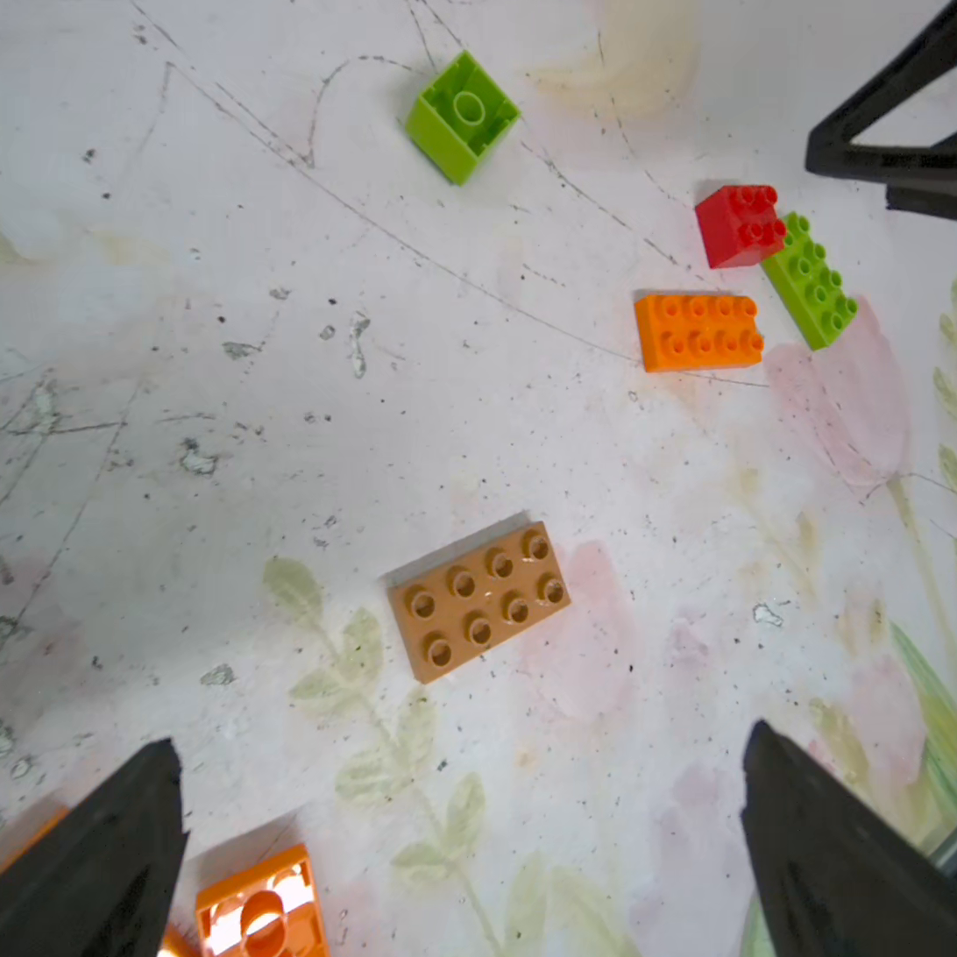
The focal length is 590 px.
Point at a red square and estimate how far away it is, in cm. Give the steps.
Position in the image: (744, 233)
Edges: (702, 234), (776, 216)
Apparent size = √((776 - 702)² + (234 - 216)²) = 76 px
Physical size ≈ 3.7 cm
Depth = focal length × physical size / apparent size = 590 × 3.7 / 76 = 28.7 cm
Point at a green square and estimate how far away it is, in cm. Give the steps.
Position in the image: (464, 113)
Edges: (426, 154), (495, 85)
Apparent size = √((495 - 426)² + (154 - 85)²) = 98 px
Physical size ≈ 3.8 cm
Depth = focal length × physical size / apparent size = 590 × 3.8 / 98 = 22.9 cm
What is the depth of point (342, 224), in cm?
22.5
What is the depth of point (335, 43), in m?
0.24
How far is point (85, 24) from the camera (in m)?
0.20
